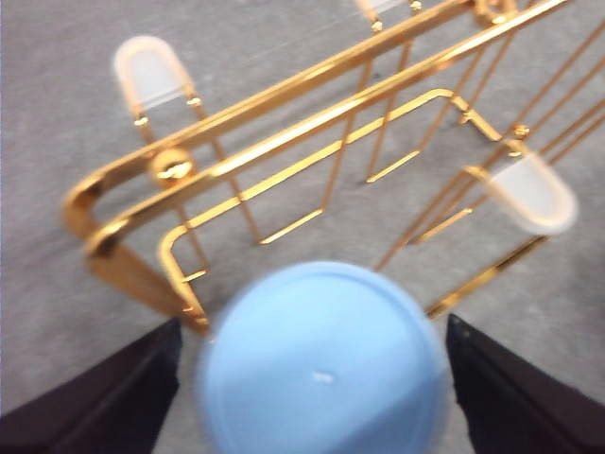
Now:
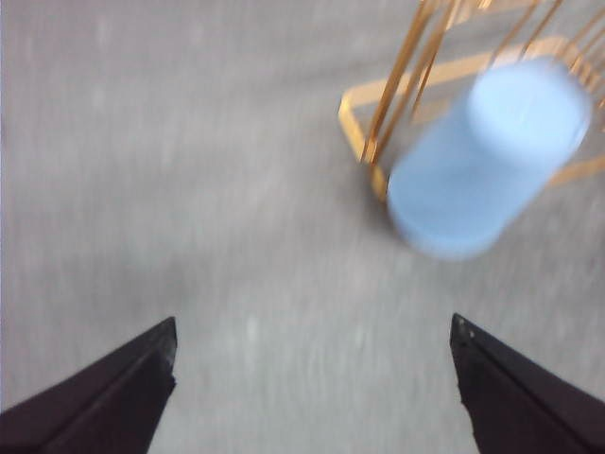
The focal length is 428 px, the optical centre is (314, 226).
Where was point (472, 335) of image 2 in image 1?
on the gripper
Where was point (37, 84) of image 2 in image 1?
out of view
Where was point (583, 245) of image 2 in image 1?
hidden
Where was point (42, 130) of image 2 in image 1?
out of view
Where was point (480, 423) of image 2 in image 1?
on the gripper
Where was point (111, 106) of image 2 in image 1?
out of view
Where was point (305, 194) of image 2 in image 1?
hidden
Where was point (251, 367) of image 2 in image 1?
out of view
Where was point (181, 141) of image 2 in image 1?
out of view
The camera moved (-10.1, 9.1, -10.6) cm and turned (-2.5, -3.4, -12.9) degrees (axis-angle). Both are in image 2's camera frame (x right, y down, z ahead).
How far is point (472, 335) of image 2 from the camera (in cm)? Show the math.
In image 1: it moves with the camera, so can't triangulate
Depth by eye ≈ 11.4 cm
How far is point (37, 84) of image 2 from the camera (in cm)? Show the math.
In image 1: out of view, so can't triangulate
Depth by eye ≈ 36.4 cm
